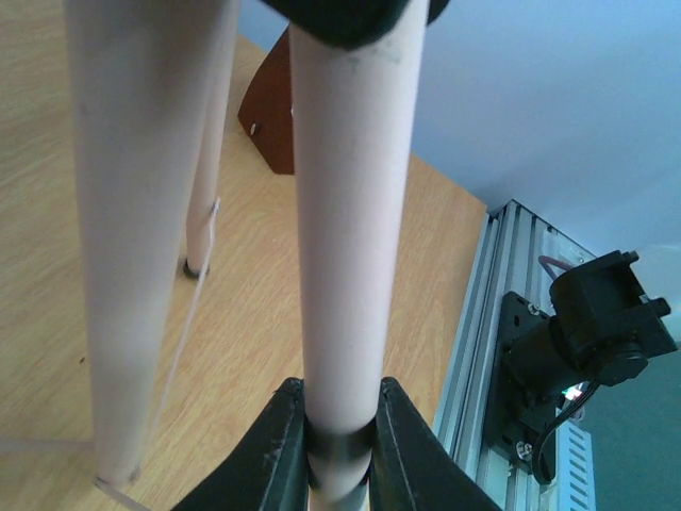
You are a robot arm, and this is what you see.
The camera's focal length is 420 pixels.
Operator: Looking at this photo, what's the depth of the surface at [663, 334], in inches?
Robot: 11.9 inches.
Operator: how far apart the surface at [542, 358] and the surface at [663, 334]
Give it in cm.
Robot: 10.0 centimetres.
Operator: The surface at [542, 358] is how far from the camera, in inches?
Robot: 15.0 inches.
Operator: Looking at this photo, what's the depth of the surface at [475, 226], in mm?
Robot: 566 millimetres.
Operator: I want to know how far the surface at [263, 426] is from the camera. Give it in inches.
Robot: 2.7 inches.
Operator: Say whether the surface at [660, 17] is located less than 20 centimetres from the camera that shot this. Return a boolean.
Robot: False
